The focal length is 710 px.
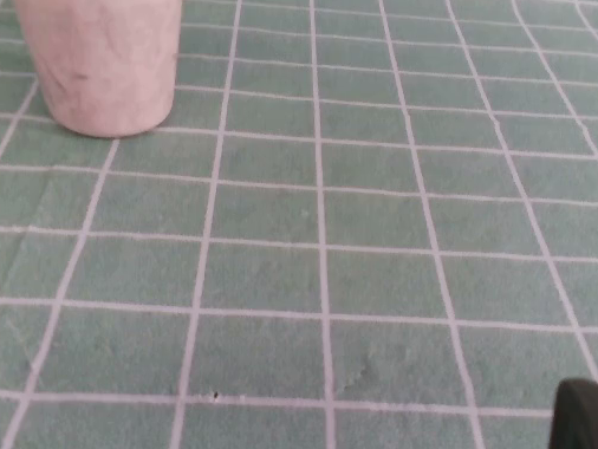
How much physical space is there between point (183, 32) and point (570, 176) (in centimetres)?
24.3

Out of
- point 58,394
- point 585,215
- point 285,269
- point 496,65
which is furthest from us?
point 496,65

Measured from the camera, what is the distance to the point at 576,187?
1.148 ft

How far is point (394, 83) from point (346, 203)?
12.4 centimetres

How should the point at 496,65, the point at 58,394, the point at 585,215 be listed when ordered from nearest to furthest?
the point at 58,394
the point at 585,215
the point at 496,65

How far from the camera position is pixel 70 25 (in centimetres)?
29.6

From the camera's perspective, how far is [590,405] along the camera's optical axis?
100mm

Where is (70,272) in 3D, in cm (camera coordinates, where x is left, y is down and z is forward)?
(8.7, 1.8, 27.5)

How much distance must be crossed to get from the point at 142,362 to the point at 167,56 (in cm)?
15.2

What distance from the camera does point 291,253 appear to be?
29.5 centimetres

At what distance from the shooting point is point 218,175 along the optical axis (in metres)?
0.332

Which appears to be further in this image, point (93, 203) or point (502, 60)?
point (502, 60)

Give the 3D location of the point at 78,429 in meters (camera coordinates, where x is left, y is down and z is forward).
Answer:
(0.068, 0.063, 0.223)

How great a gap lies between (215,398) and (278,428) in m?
0.023

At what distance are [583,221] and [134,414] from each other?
0.717 feet

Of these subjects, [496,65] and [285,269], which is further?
[496,65]

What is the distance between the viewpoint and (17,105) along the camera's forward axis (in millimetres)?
362

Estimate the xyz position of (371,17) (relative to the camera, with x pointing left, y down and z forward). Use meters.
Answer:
(-0.049, -0.141, 0.488)

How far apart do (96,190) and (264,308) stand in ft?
0.327

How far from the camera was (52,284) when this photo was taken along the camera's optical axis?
26.9 cm

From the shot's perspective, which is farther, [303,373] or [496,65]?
[496,65]

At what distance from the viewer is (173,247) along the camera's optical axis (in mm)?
292

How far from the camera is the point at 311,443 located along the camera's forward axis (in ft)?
0.744
